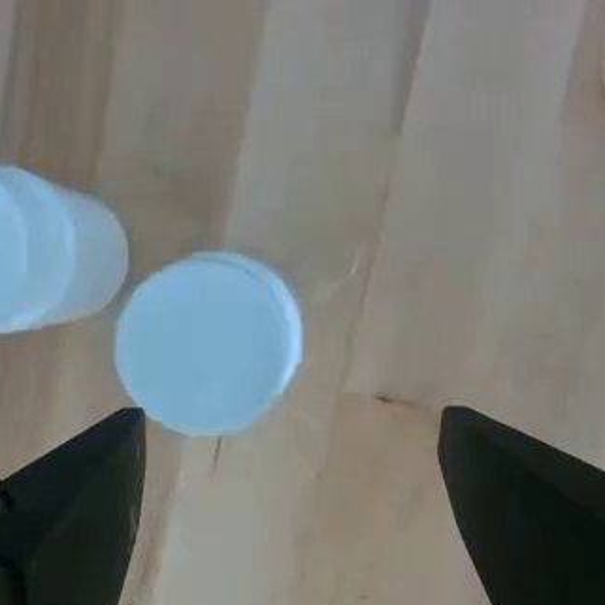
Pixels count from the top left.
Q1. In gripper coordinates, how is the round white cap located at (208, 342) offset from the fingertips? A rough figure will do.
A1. left: 2 cm, up: 1 cm and forward: 2 cm

